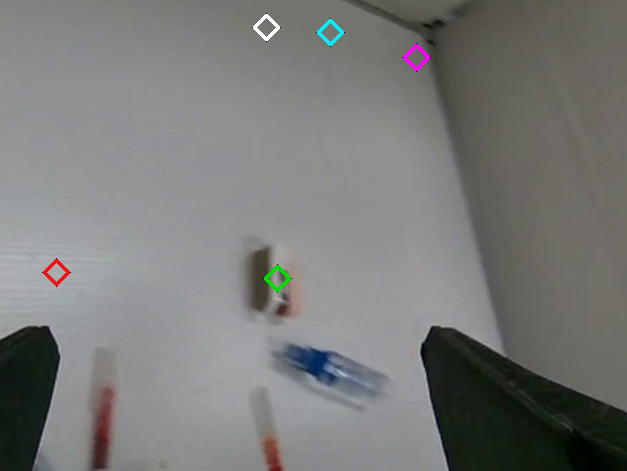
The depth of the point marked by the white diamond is 66.9 centimeters.
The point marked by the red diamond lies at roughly 41.1 centimeters from the camera.
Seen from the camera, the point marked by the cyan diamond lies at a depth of 76.2 centimeters.
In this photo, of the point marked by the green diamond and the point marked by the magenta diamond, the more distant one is the point marked by the magenta diamond.
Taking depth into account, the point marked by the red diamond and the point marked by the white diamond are 37.8 centimeters apart.
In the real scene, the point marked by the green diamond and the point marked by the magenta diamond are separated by 51.0 centimeters, point to point.
